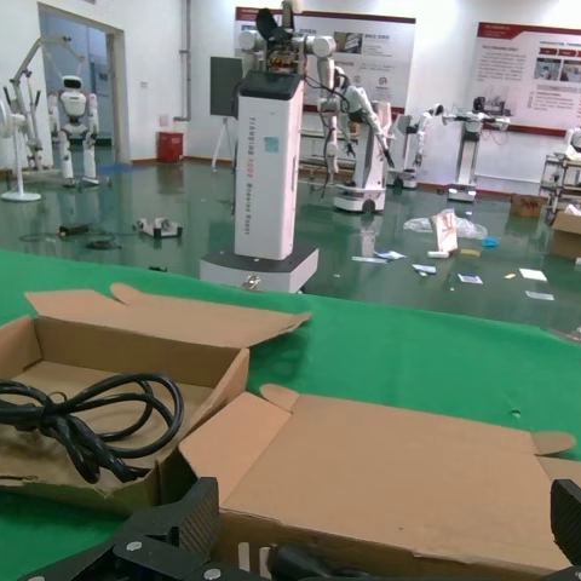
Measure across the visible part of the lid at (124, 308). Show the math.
Real span ≈ 30.6 cm
Edge pixels: (27, 293), (284, 333)
Span in the image = √((284 - 27)² + (333 - 293)²) = 260 px
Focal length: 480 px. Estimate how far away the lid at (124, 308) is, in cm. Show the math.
Distance = focal length · real span / span in the image = 480 · 30.6 / 260 = 56.5 cm
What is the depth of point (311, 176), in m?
6.049
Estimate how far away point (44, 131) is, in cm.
530.2
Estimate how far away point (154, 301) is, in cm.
70.2
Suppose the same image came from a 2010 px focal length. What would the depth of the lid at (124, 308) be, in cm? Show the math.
Distance = focal length · real span / span in the image = 2010 · 30.6 / 260 = 236.6 cm
